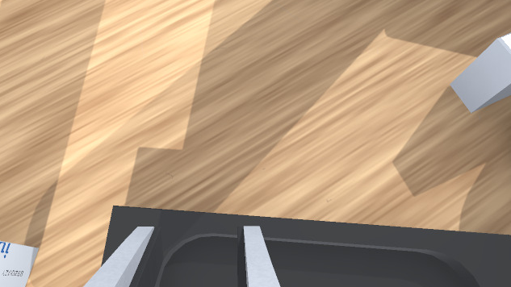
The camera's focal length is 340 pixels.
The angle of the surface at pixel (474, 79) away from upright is 0°.
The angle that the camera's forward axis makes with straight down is 23°.
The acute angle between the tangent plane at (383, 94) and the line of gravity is 90°.
